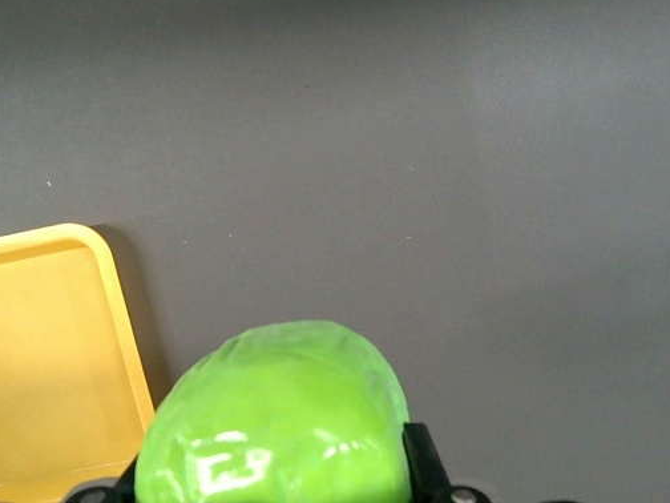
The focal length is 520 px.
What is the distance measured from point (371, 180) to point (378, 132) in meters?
0.04

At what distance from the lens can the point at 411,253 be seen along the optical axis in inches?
19.12

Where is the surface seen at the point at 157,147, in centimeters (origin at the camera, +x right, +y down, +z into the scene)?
(-16.1, -9.4, 46.2)

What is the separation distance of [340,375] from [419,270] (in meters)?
0.37

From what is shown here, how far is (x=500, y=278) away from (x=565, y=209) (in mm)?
87

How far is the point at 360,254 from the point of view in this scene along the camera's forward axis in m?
0.48

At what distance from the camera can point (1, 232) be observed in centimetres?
46.5

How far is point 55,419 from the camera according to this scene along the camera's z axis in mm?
487

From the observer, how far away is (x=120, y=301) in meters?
0.45

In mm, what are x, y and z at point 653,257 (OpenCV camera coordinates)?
(303, 6, 498)

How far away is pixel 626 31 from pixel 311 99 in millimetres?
286

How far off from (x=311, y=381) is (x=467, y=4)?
43.5 centimetres

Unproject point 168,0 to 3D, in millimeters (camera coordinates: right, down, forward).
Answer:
(-145, -218, 448)

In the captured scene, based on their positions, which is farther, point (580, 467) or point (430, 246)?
point (580, 467)

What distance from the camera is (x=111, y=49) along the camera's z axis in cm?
45.0

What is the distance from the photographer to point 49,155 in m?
0.46

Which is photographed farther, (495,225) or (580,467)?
(580,467)

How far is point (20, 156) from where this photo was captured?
0.46 m

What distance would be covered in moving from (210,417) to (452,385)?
0.43m

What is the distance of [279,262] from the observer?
48.1cm

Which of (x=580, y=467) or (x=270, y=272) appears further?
(x=580, y=467)
